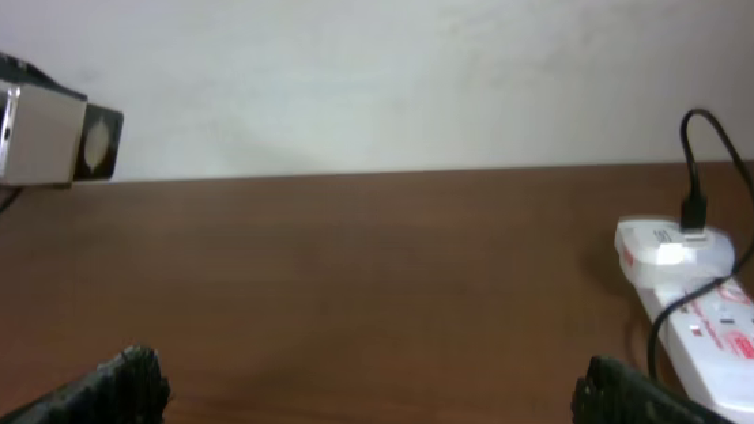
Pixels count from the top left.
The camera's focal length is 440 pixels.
(1) Does the white adapter seen at <743, 374> sit on the left-hand side of the gripper in this picture? Return a boolean.
Solution: false
(2) how far till the fingertips are even with the white adapter seen at <743, 374>
Solution: 0.124 metres
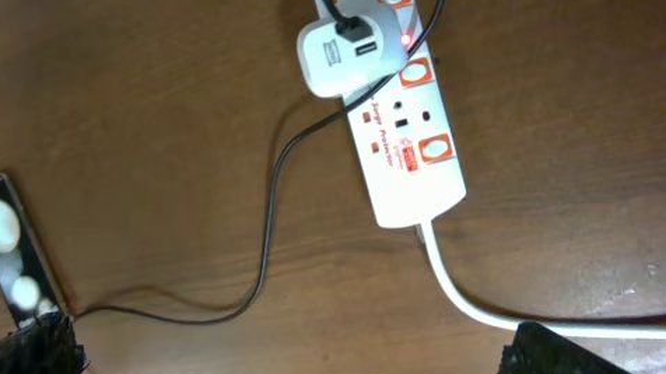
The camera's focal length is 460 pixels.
(3) Does the white adapter seen at <349, 56> sit on the left-hand side of the gripper in this picture? Return a boolean.
Solution: false
(4) how far till the fingertips are even with the white adapter seen at <349, 56>
Solution: 0.222 metres
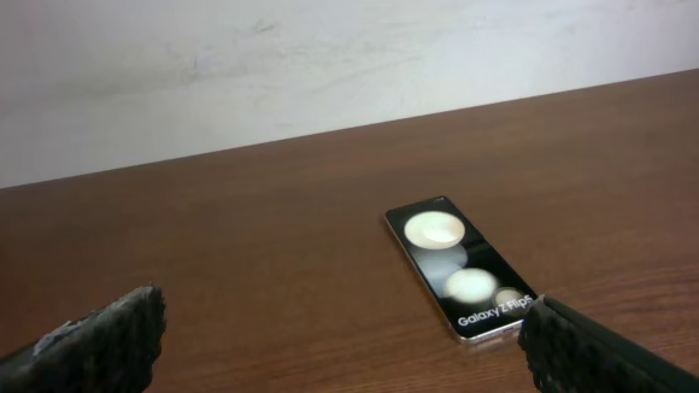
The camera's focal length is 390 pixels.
(5) Does the phone seen at <483, 294> sit on the left-hand side of the gripper in this picture? Return a boolean.
Solution: false
(6) how far till the fingertips are even with the phone seen at <483, 294>
Solution: 0.159 metres
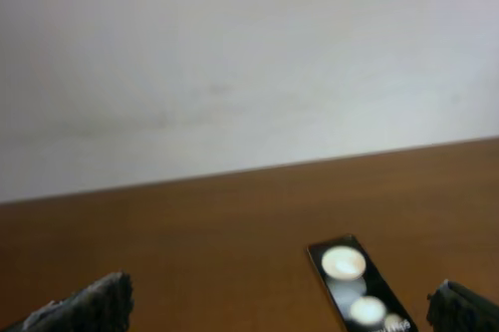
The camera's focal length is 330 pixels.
(7) Does the phone seen at <378, 320> sit on the left-hand side of the gripper in this picture? Return a boolean.
Solution: false
(8) how far till the fingertips are even with the phone seen at <378, 320>
Solution: 0.179 metres
